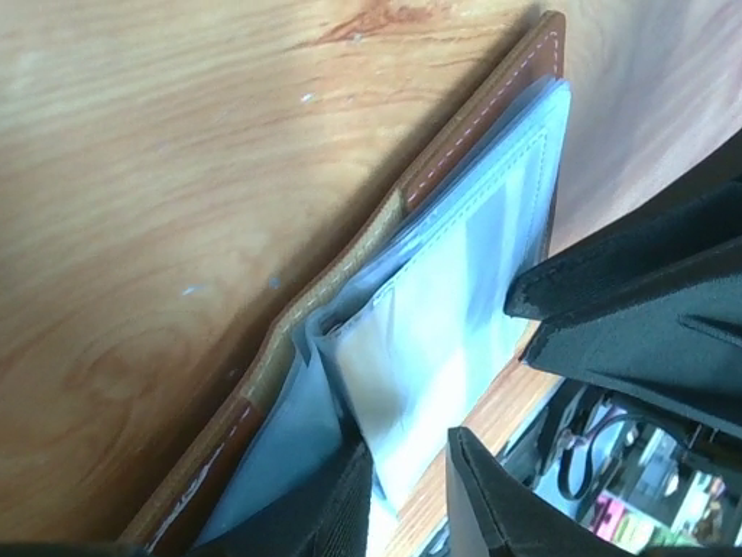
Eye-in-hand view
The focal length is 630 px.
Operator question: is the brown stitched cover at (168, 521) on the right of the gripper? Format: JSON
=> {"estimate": false}
